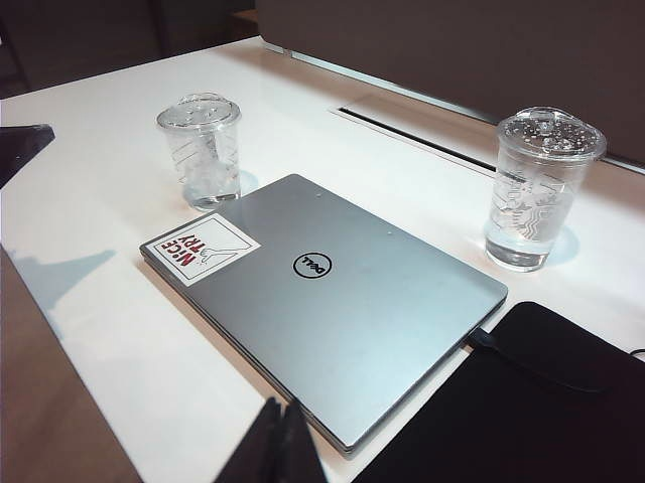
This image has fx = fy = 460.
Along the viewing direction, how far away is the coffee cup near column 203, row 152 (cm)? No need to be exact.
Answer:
53cm
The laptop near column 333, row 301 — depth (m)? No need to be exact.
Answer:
0.44m
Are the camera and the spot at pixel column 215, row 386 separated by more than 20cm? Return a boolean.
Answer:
true
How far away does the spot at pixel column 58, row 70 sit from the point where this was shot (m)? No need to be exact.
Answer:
2.43m
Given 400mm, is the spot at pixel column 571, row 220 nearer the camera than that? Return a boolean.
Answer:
false
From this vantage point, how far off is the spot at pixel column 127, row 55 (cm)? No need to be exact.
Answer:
262cm
